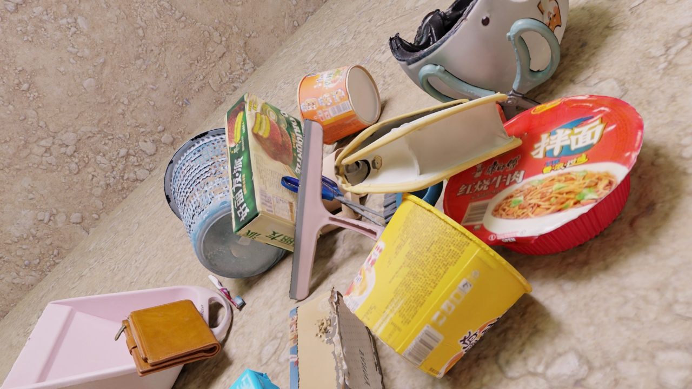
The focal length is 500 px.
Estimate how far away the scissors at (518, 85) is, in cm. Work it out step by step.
Opposite edges: (429, 95), (554, 34)
Actual size parallel to the image plane ≈ 16.6 cm
Size in the image = √((554 - 429)² + (95 - 34)²) = 139 px
Depth = focal length · actual size / size in the image = 500 · 16.6 / 139 = 59.7 cm
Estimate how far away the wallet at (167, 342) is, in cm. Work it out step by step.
Opposite edges: (114, 340), (201, 316)
Actual size parallel to the image plane ≈ 12.5 cm
Size in the image = √((201 - 114)² + (340 - 316)²) = 90 px
Depth = focal length · actual size / size in the image = 500 · 12.5 / 90 = 69.4 cm
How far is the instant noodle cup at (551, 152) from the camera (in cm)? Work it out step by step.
Opposite edges: (445, 187), (629, 187)
Actual size parallel to the image plane ≈ 17.8 cm
Size in the image = 629 - 445 = 184 px
Depth = focal length · actual size / size in the image = 500 · 17.8 / 184 = 48.4 cm
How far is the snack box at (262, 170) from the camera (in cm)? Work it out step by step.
Opposite edges: (263, 100), (263, 243)
Actual size parallel to the image plane ≈ 21.5 cm
Size in the image = 243 - 100 = 143 px
Depth = focal length · actual size / size in the image = 500 · 21.5 / 143 = 75.2 cm
